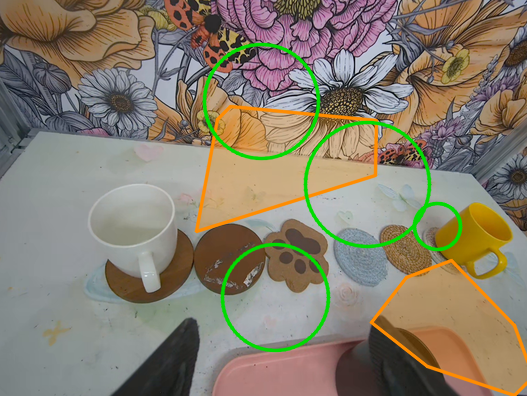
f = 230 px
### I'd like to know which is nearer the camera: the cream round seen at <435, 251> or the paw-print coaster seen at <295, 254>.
The paw-print coaster

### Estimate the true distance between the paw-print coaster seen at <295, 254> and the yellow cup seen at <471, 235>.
32.0 centimeters

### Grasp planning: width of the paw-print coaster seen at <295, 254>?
12.0 centimeters

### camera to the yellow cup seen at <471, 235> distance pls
41.8 centimeters

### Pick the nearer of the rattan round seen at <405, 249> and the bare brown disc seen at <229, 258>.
The bare brown disc

